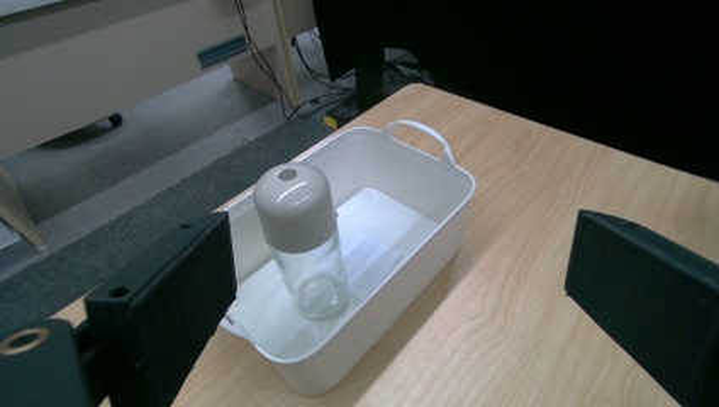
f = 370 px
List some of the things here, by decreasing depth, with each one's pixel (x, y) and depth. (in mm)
1. black cable: [395, 77]; 1924 mm
2. black cable: [265, 66]; 1695 mm
3. white desk: [66, 70]; 1144 mm
4. black monitor: [640, 80]; 834 mm
5. white plastic basket: [401, 209]; 469 mm
6. clear bottle with gray lid: [295, 209]; 266 mm

